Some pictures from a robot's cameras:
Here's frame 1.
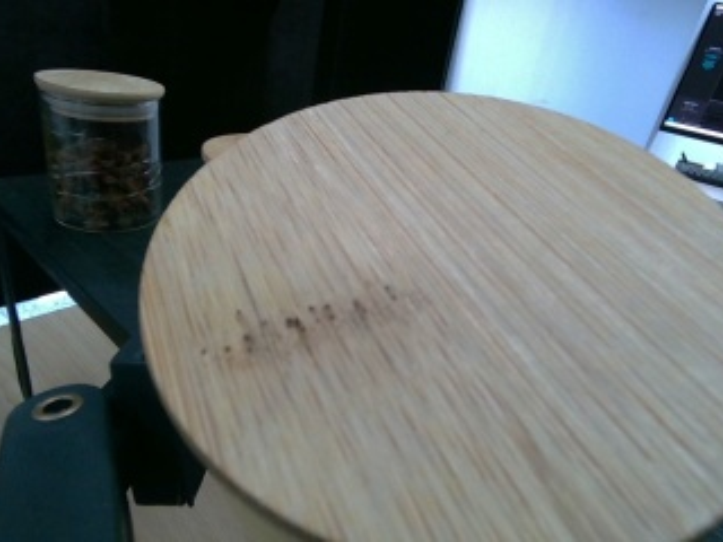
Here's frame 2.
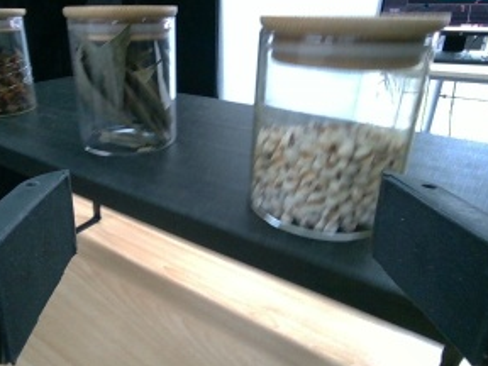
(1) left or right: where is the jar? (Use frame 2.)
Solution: right
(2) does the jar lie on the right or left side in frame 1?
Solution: left
